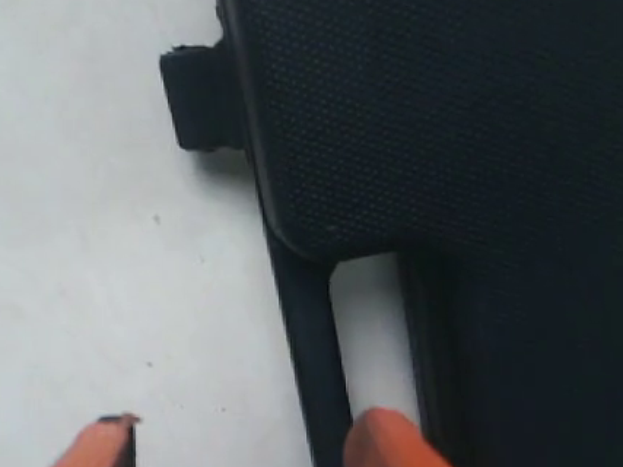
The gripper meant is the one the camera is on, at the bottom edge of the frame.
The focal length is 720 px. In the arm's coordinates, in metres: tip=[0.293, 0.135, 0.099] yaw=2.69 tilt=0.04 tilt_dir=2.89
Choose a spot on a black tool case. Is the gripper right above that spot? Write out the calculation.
Black tool case: pixel (493, 118)
Where the gripper would land: (232, 251)
Error right in the image ≈ 0.058 m
Error up in the image ≈ 0.049 m
Image right, in the arm's axes = (cos(yaw), sin(yaw)) = (cos(2.69), sin(2.69)) = (-0.900, 0.436)
Image up, in the arm's axes = (-sin(yaw), cos(yaw)) = (-0.436, -0.900)
Move = error right * image right + error up * image up = 0.058 * (-0.900, 0.436) + 0.049 * (-0.436, -0.900) = (-0.074, -0.019) m
Target = tip + move = (0.293, 0.135) + (-0.074, -0.019) = (0.219, 0.116) m
Length of the move = sqrt((-0.074)^2 + (-0.019)^2) = 0.076 m
Lined up (within 0.02 m)? 0.076 >= 0.02, so no
